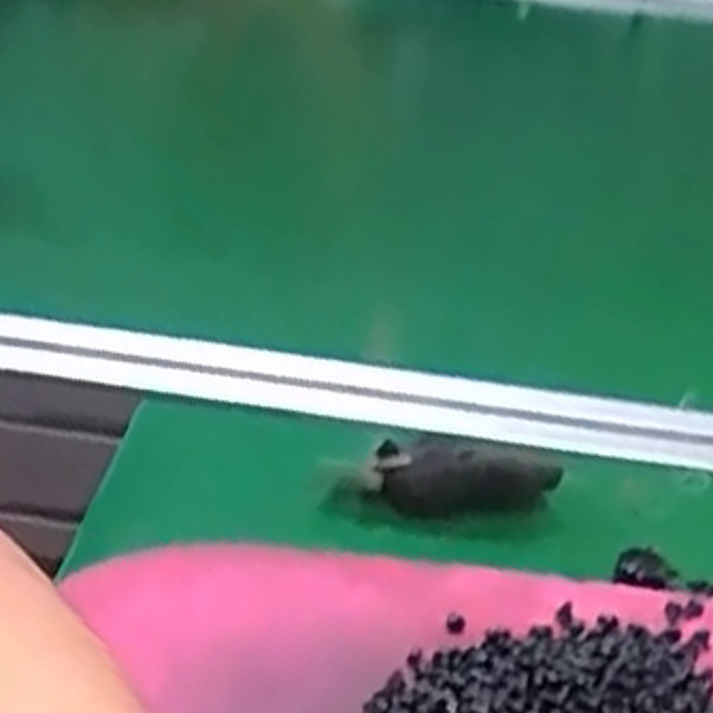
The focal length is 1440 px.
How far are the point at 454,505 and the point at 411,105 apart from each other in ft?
2.57

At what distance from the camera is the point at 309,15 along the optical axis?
1.22m

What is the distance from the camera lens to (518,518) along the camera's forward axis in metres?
0.45

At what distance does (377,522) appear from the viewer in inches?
17.73

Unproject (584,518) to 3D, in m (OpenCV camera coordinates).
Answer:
(0.072, 0.051, 0.457)

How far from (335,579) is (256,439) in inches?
3.69

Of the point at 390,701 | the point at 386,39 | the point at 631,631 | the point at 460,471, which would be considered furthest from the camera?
the point at 386,39

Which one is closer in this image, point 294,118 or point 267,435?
point 267,435

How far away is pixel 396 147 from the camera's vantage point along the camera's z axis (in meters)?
1.23

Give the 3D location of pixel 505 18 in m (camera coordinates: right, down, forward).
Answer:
(0.111, -0.253, 1.119)

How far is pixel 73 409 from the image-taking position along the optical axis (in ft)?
1.69

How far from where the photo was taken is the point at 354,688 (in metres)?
0.36

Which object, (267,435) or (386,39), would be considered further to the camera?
(386,39)

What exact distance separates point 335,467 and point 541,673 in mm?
130

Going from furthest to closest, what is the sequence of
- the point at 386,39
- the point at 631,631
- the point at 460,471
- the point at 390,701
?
1. the point at 386,39
2. the point at 460,471
3. the point at 631,631
4. the point at 390,701

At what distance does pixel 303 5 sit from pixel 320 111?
0.09 meters

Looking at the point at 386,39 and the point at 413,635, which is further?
the point at 386,39

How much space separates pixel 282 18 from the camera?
48.56 inches

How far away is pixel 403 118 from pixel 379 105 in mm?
27

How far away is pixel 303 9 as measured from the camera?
1.22 m

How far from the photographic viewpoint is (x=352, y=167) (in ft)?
4.13

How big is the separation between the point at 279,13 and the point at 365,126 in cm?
11.7

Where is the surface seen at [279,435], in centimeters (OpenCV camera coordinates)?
(-2.6, 2.6, 48.0)
